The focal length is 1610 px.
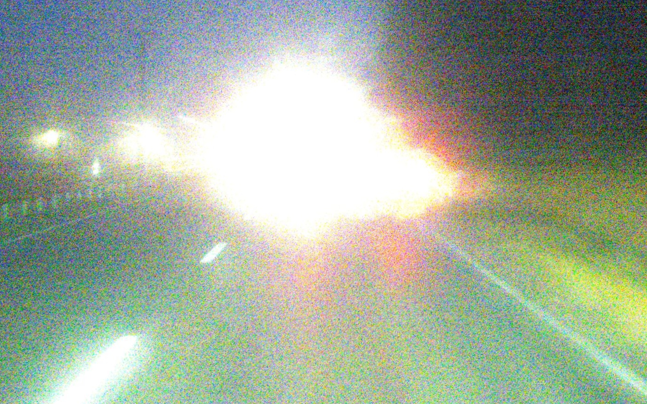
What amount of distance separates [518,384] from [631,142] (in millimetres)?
29556

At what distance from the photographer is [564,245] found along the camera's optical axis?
66.2ft

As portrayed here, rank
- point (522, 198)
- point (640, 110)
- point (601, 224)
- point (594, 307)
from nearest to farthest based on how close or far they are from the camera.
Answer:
point (594, 307)
point (601, 224)
point (522, 198)
point (640, 110)

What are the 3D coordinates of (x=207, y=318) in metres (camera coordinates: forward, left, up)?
(14.19, 1.02, -1.02)

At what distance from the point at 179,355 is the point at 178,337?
53.8 inches

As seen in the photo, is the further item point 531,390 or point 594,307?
point 594,307

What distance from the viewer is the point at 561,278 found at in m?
17.3

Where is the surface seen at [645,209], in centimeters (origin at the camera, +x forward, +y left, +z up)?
(2388, -479, -11)

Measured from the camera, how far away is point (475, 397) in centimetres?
973

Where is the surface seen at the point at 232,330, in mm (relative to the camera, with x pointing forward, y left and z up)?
(13239, 751, -1047)

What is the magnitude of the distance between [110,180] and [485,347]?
106 ft

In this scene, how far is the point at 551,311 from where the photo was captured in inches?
611

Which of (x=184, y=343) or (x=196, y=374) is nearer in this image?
(x=196, y=374)

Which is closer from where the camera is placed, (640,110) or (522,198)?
(522,198)

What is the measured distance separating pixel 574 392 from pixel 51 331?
4.75m

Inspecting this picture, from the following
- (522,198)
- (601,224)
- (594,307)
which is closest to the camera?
(594,307)

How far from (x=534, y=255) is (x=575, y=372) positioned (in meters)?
8.89

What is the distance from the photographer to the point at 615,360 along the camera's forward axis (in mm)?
11784

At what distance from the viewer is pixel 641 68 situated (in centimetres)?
3947

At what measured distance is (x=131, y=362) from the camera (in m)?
11.3

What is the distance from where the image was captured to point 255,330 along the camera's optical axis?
1321cm

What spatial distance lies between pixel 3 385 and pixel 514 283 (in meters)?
9.15

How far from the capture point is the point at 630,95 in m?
39.3
